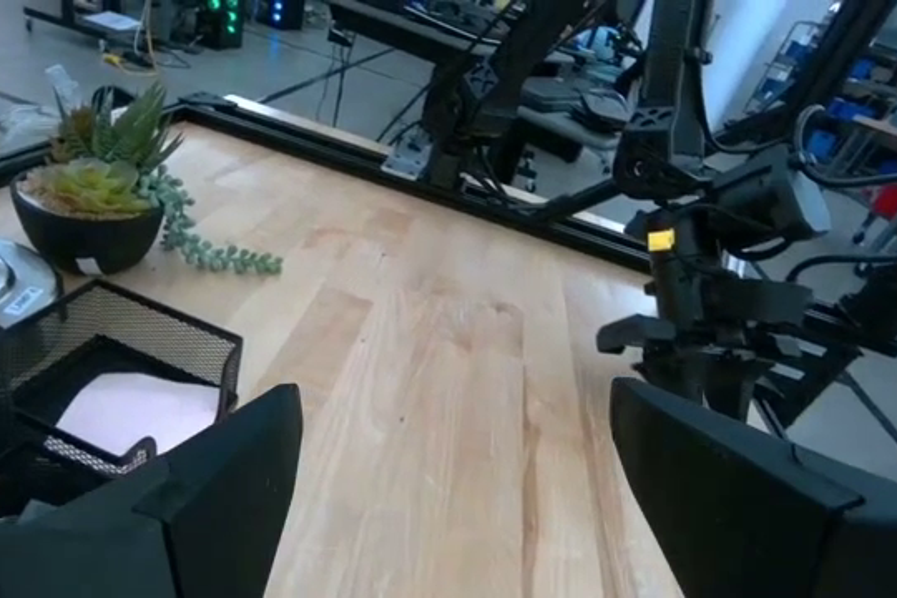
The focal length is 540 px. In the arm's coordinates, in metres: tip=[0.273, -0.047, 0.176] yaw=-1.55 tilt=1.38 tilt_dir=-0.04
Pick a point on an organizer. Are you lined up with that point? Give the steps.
Organizer: at (32, 382)
Spot straight below the gripper: below the image
Offset right in the image ~ -0.176 m
Offset up in the image ~ 0.154 m
Image right, in the arm's axes = (cos(yaw), sin(yaw)) = (cos(-1.55), sin(-1.55)) = (0.021, -1.000)
Image up, in the arm's axes = (-sin(yaw), cos(yaw)) = (1.000, 0.021)
Move = offset right * image right + offset up * image up = -0.176 * (0.021, -1.000) + 0.154 * (1.000, 0.021) = (0.150, 0.179) m
New position = tip + move = (0.273, -0.047) + (0.150, 0.179) = (0.423, 0.132) m
Distance to move = sqrt(0.150**2 + 0.179**2) = 0.234 m
Lined up (within 0.02 m)? 0.234 >= 0.02, so no
